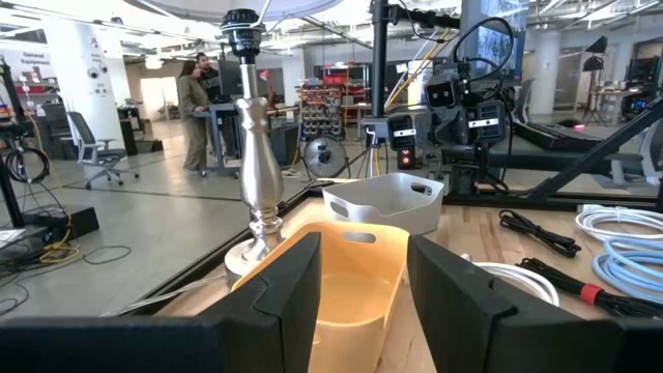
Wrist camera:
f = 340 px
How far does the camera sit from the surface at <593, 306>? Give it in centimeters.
30.5 cm

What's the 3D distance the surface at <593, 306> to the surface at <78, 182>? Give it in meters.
4.268 m

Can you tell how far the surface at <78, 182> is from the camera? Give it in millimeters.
3439 mm

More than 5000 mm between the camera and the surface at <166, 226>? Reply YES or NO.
NO

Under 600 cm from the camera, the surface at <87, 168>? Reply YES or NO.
YES

